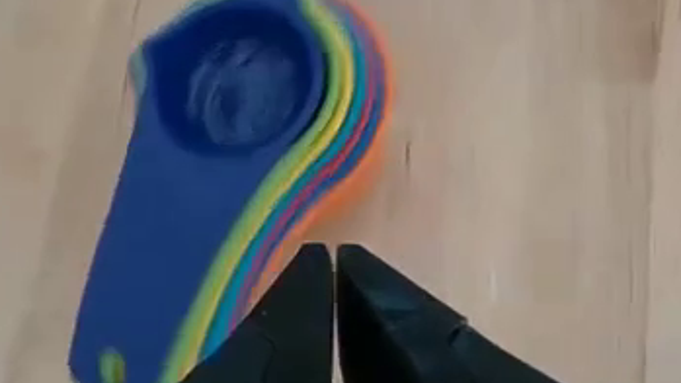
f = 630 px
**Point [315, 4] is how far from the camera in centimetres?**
The estimated depth of point [315, 4] from the camera is 19.4 centimeters.

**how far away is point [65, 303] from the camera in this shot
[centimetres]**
Point [65, 303] has a depth from the camera of 24.8 centimeters.

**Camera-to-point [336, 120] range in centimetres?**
Point [336, 120] appears at a camera distance of 18.5 centimeters.

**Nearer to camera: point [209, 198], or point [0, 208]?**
Comparing point [209, 198] with point [0, 208], the nearer to the camera is point [209, 198].

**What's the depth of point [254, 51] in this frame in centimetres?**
Point [254, 51] appears at a camera distance of 19.7 centimeters.

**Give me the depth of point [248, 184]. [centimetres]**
Looking through the camera, point [248, 184] is about 18.0 centimeters away.

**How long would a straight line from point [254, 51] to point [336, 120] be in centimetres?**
The distance from point [254, 51] to point [336, 120] is 3.7 centimeters.

